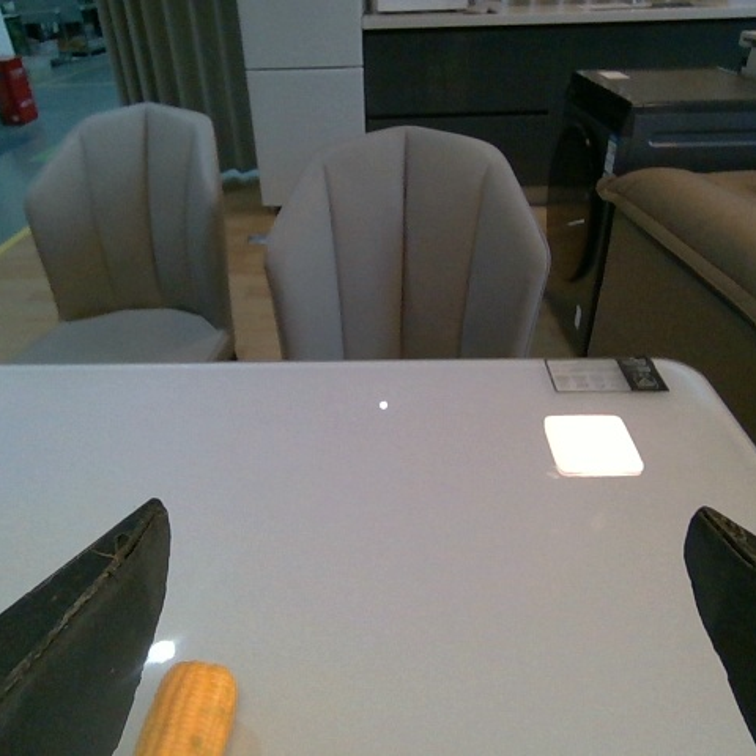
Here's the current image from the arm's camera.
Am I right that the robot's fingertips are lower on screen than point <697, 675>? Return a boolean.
False.
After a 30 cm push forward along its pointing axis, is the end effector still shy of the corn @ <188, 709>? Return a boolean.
false
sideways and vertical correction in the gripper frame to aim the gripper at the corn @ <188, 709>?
Aligning the claw with the corn @ <188, 709> in the gripper's own frame takes 123 mm to the left and 294 mm down.
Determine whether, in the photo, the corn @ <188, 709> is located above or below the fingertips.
The corn @ <188, 709> appears below the fingertips in the photo.
